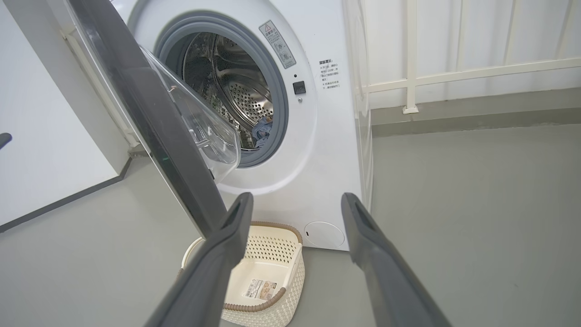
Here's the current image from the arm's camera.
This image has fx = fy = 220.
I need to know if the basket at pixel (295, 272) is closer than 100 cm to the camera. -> yep
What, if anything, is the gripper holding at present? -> Nothing
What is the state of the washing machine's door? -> The door of the washing machine is open.
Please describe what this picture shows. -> The picture shows a white front-loading washing machine with a cream basket on the grey floor before it, viewed from between two dark gripper fingers.
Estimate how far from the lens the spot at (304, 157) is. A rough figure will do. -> roughly 46 cm
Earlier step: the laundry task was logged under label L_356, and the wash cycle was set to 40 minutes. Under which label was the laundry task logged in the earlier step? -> L_356
